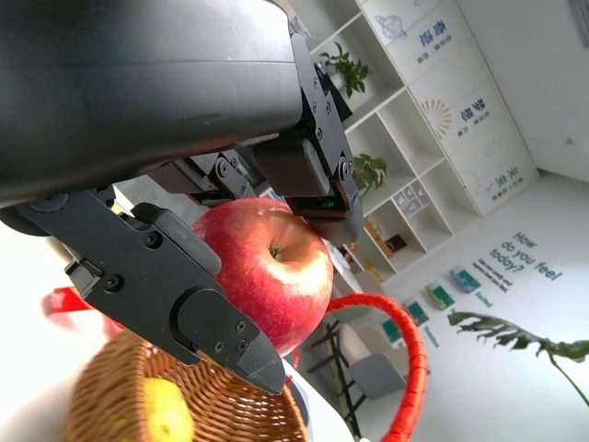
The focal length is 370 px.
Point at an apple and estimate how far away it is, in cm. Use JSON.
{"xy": [274, 275], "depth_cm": 13.7}
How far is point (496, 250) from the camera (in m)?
3.378
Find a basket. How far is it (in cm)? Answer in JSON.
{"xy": [230, 410], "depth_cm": 31.1}
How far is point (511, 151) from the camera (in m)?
3.619
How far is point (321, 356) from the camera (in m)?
3.141
